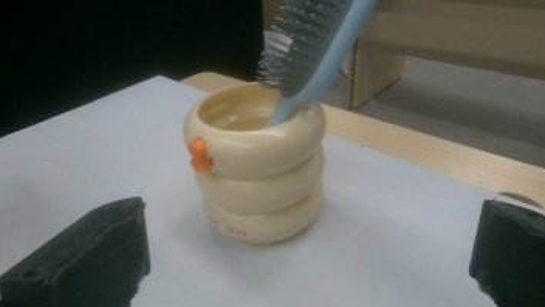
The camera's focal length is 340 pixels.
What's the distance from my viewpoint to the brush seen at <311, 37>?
That's 20.2 centimetres.
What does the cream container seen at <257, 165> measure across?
The cream container seen at <257, 165>: about 9.4 centimetres.
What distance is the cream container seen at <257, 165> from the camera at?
About 21.7 centimetres from the camera.
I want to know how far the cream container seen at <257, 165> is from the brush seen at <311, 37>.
Estimated: 8.4 centimetres.
